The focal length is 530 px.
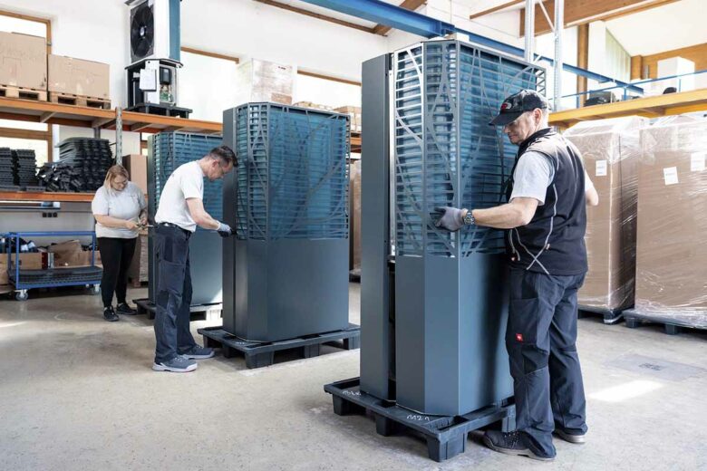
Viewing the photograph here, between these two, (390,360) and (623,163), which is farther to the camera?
(623,163)

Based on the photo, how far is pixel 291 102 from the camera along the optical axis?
8750mm

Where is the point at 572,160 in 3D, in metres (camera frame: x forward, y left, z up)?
(2.54, -1.04, 0.36)

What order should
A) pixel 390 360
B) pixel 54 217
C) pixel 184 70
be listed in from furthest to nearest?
pixel 184 70
pixel 54 217
pixel 390 360

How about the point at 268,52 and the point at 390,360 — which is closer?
the point at 390,360

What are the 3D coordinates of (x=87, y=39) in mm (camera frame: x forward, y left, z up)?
(8477, 4230, 3120)

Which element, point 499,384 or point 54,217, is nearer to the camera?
point 499,384

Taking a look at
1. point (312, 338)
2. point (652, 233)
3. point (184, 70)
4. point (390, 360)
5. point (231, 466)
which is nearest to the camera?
point (231, 466)

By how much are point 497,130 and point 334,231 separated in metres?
1.91

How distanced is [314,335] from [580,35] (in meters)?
11.3

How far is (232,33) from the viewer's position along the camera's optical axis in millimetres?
10062

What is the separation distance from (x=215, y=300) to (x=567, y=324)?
3966mm

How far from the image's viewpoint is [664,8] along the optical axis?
41.7 ft

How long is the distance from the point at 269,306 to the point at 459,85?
2.30m

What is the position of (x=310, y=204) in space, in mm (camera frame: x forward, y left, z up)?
(4242, 343, 249)

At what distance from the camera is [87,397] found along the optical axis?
3.34 m

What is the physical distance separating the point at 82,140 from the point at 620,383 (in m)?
7.10

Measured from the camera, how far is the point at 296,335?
426cm

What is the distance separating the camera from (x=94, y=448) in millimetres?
2602

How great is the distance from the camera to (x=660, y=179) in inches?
201

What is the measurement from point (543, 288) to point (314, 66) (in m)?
9.78

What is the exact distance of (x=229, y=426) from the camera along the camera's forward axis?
9.47ft

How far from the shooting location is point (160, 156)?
220 inches
